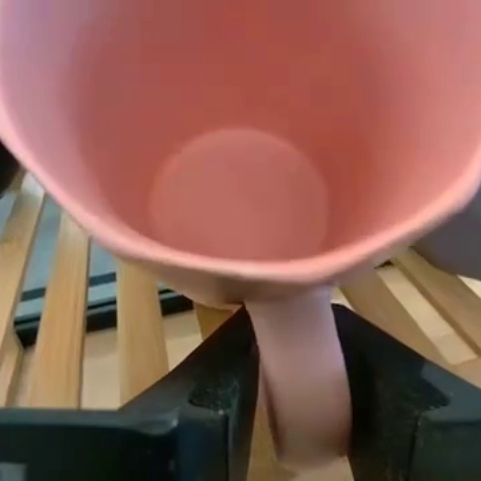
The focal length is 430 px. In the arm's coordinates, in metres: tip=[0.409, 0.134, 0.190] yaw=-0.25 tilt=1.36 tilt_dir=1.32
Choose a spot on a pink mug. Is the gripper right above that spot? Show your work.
Pink mug: pixel (255, 135)
Spot straight below the gripper: (285, 389)
Error right in the picture ~ -0.008 m
Error up in the picture ~ 0.045 m
Picture right, in the arm's axes = (cos(yaw), sin(yaw)) = (cos(-0.25), sin(-0.25)) = (0.969, -0.247)
Picture up, in the arm's axes = (-sin(yaw), cos(yaw)) = (0.247, 0.969)
Move = error right * picture right + error up * picture up = -0.008 * (0.969, -0.247) + 0.045 * (0.247, 0.969) = (0.003, 0.046) m
New position = tip + move = (0.409, 0.134) + (0.003, 0.046) = (0.412, 0.180) m
Length of the move = sqrt(0.003**2 + 0.046**2) = 0.046 m
Lined up (within 0.02 m)? 0.046 >= 0.02, so no
